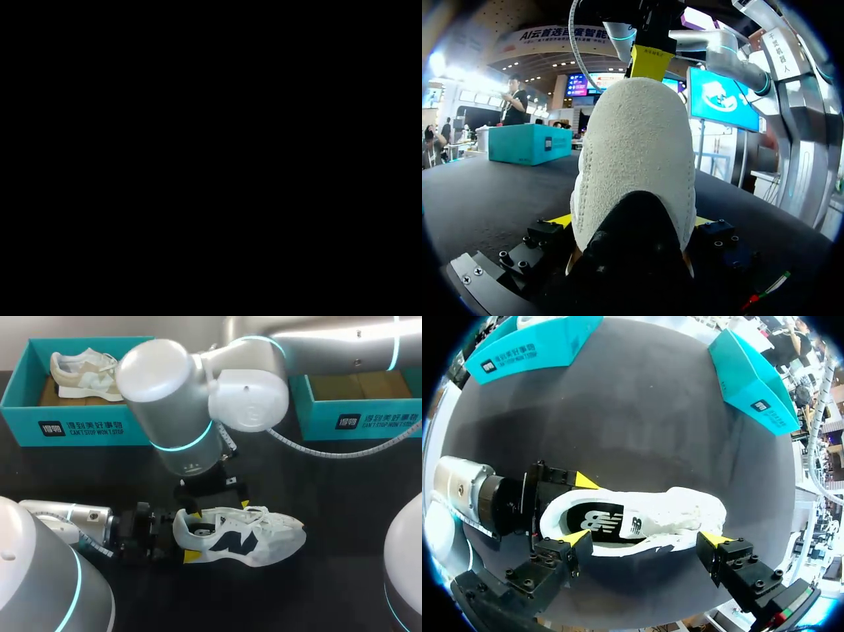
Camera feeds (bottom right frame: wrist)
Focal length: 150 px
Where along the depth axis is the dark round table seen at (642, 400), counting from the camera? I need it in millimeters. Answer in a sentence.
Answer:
The depth of the dark round table seen at (642, 400) is 267 mm.
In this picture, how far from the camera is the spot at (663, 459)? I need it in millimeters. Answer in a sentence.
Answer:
The spot at (663, 459) appears at a camera distance of 263 mm.
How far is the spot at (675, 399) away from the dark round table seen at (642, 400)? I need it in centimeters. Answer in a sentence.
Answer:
The distance of the spot at (675, 399) from the dark round table seen at (642, 400) is about 7.8 cm.
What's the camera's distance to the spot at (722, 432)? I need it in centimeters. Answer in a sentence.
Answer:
From the lens, the spot at (722, 432) is about 29.9 cm away.
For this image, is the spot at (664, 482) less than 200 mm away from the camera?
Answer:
No.
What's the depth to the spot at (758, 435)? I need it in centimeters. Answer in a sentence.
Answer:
The camera sees the spot at (758, 435) at a depth of 33.5 cm.
